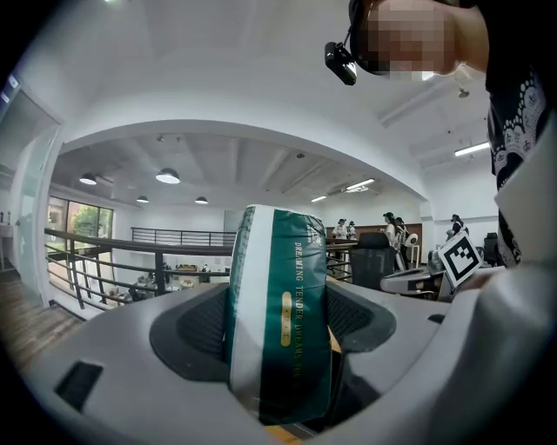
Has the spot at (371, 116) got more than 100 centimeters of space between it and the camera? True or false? True.
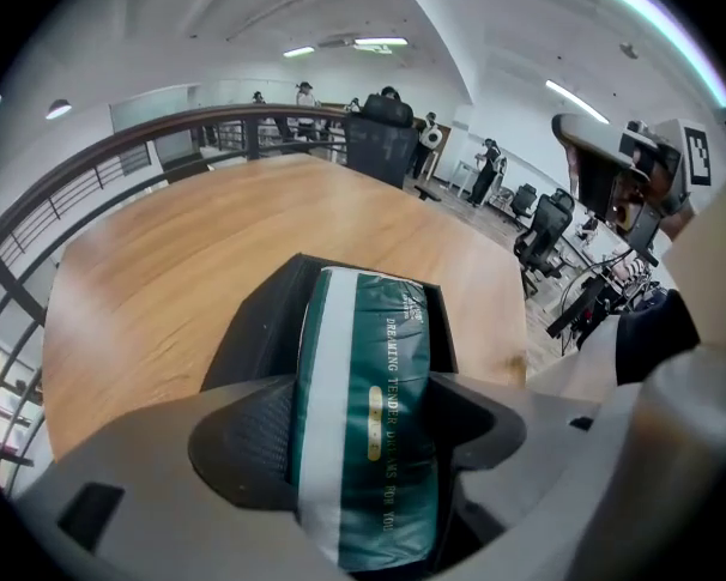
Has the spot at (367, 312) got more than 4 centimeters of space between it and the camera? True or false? True.
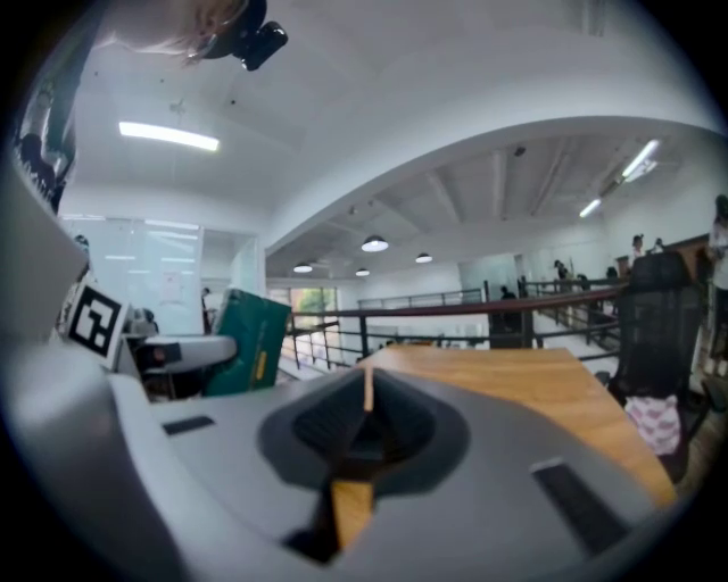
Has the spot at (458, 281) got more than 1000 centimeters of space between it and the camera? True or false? False.
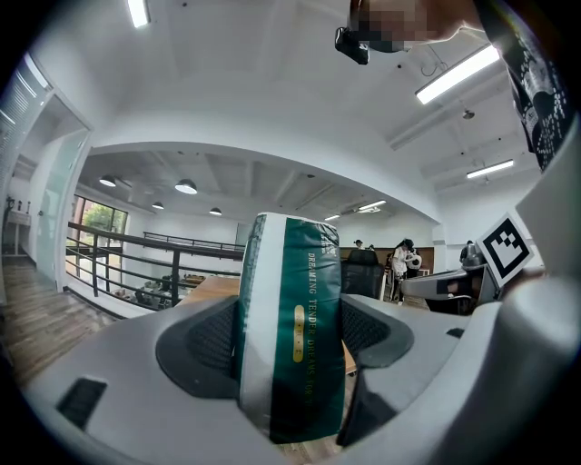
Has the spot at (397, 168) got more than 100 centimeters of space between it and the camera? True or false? True.
